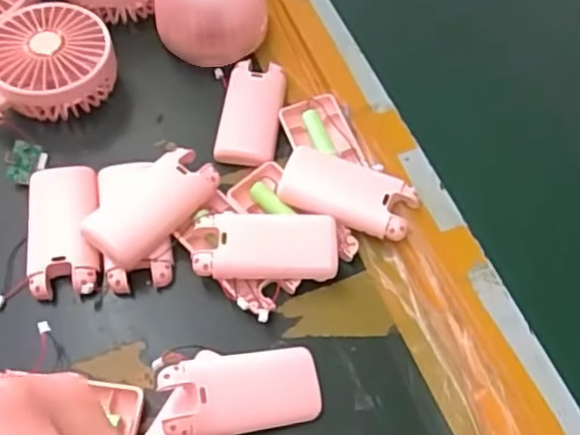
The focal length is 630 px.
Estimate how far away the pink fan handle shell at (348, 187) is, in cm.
44.4
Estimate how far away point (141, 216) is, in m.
0.42
